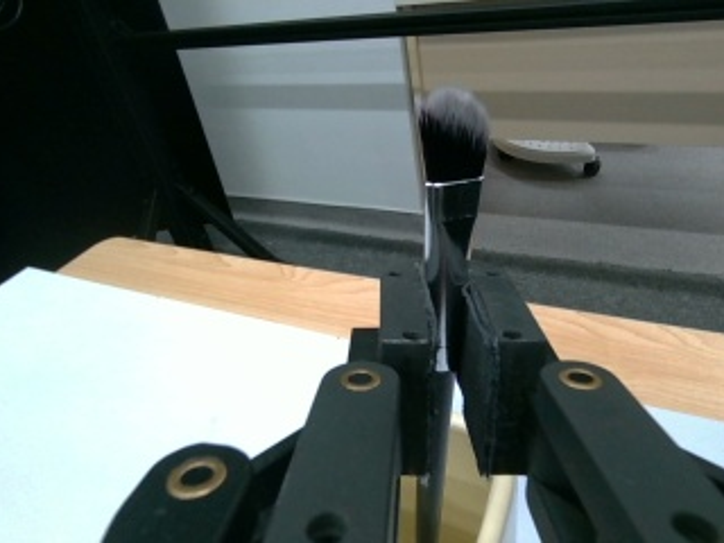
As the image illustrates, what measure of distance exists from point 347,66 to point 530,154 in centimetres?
76.9

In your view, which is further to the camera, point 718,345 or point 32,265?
point 32,265

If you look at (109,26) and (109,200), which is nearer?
(109,26)

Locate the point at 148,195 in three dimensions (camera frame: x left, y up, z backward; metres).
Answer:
(0.660, 0.236, -1.574)

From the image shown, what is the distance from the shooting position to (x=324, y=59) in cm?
139.2

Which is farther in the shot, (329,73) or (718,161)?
(718,161)

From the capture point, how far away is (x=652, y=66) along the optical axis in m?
1.072

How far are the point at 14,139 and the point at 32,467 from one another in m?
1.257

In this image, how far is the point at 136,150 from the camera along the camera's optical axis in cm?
147.6

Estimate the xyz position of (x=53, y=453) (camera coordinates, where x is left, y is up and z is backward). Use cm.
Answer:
(21.1, -12.5, -35.1)

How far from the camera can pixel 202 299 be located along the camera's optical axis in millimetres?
495

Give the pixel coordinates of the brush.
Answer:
(451,170)

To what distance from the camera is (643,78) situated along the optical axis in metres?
1.091

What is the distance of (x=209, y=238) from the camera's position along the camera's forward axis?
5.621 ft

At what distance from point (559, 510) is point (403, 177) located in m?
1.490

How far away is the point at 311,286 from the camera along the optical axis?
48.0 cm

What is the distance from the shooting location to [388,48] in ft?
4.262

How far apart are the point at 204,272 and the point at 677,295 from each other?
3.845ft
